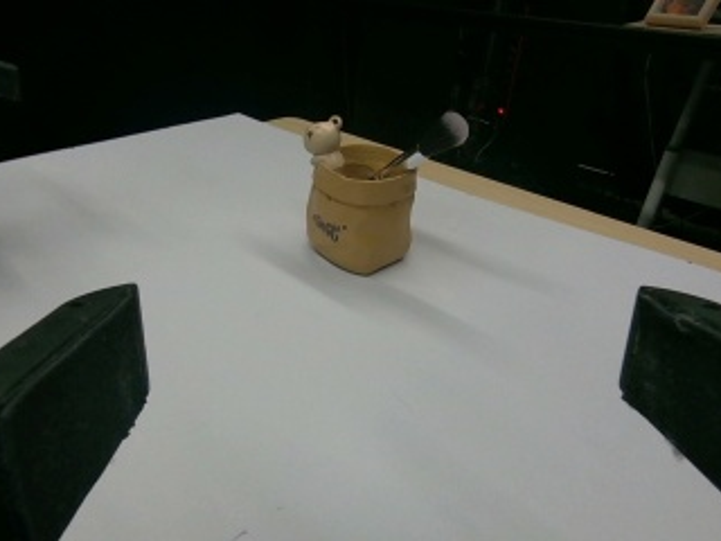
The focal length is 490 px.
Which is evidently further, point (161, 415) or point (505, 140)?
point (505, 140)

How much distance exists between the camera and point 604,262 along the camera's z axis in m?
0.41

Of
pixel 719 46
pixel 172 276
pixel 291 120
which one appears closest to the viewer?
pixel 172 276

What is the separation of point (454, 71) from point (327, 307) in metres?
1.76

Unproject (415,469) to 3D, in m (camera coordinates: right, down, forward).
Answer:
(0.026, 0.094, 0.233)

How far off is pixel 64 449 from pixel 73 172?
54.1 centimetres

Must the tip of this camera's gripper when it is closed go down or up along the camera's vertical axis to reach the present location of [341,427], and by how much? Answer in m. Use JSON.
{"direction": "down", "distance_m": 0.074}

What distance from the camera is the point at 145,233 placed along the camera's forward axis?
1.354ft

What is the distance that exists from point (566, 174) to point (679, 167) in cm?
57.7

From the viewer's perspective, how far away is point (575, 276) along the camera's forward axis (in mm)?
388

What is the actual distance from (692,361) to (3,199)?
55.1cm

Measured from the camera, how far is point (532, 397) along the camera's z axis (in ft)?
0.91

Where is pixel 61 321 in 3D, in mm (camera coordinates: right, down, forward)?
(-44, 7, 70)

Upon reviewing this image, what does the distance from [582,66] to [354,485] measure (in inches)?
79.29

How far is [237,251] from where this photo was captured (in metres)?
0.39

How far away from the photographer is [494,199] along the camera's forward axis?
55.1cm

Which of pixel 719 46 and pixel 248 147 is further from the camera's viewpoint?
pixel 719 46

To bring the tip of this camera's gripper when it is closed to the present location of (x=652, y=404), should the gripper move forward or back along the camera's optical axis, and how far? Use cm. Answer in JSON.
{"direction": "back", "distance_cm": 3.0}

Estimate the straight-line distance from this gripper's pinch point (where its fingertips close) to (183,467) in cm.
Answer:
16.7

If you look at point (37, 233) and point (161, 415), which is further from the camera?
point (37, 233)

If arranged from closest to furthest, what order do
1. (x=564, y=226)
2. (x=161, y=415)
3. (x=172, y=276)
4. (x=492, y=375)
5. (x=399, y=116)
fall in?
(x=161, y=415), (x=492, y=375), (x=172, y=276), (x=564, y=226), (x=399, y=116)

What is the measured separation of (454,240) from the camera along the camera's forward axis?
0.43 m

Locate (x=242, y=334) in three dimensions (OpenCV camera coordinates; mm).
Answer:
(-75, 41, 309)

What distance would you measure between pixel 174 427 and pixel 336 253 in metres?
0.17

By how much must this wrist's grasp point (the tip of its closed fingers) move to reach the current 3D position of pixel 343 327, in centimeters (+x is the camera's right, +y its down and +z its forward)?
(-1.5, 3.1, 20.8)

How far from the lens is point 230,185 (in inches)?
19.82

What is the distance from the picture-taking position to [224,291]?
0.35 metres
